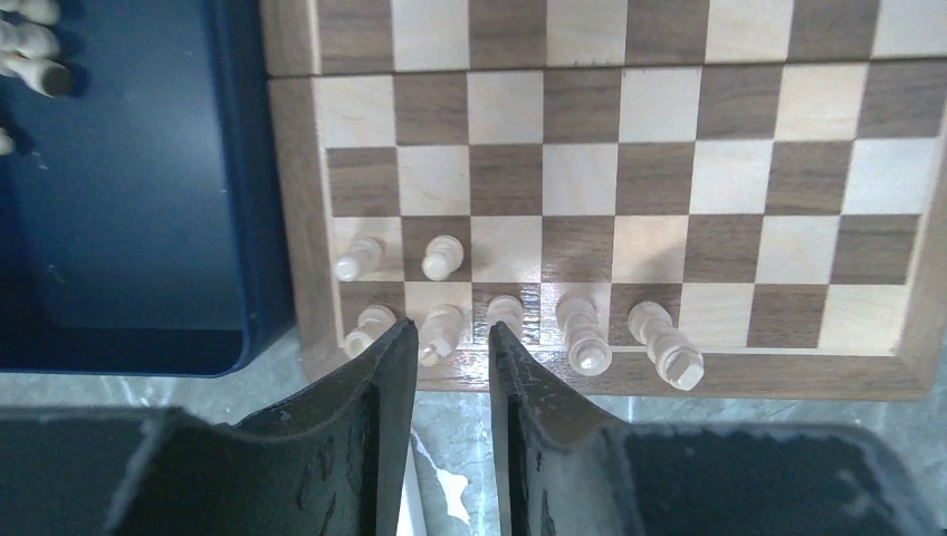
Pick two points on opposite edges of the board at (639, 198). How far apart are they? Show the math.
Real size ~ 25.8 cm
Edge pixels: (314, 197), (938, 199)
Apparent size = sqrt((938 - 314)**2 + (199 - 197)**2) = 624 px
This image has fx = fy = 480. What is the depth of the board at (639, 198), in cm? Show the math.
Distance = focal length * real size / apparent size = 480 * 25.8 / 624 = 19.8 cm
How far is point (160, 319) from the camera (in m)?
0.260
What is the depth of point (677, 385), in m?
0.165
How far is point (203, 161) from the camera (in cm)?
23.6
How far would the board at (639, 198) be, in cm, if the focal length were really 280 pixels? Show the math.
Distance = focal length * real size / apparent size = 280 * 25.8 / 624 = 11.6 cm
